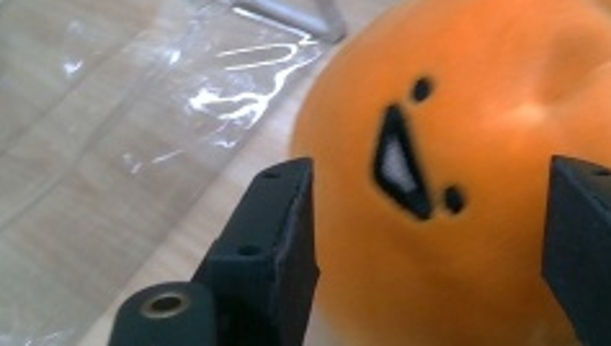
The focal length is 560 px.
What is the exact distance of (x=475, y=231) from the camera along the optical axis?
10.8cm

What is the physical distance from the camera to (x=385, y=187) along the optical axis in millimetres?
122

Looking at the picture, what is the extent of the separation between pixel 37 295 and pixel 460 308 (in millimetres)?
203

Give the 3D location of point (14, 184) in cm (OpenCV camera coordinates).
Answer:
(-13.7, 0.5, 28.9)

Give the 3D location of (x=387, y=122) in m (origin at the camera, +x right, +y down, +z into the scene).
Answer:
(0.019, -0.011, 0.124)

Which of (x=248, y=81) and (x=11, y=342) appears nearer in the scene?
(x=11, y=342)

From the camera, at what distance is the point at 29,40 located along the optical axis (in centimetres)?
34.1

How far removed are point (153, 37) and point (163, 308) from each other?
28.0 cm

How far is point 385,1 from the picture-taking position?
31.2 cm

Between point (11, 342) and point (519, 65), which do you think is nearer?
point (519, 65)

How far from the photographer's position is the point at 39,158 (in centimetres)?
29.4

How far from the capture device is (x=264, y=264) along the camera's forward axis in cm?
7.2

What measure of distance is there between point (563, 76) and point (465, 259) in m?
0.042

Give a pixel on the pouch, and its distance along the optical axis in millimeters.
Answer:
[96,109], 305 millimeters

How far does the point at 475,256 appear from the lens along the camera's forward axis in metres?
0.109

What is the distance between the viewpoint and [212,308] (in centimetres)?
6.9

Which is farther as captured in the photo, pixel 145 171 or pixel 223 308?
pixel 145 171

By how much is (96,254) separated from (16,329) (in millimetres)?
41
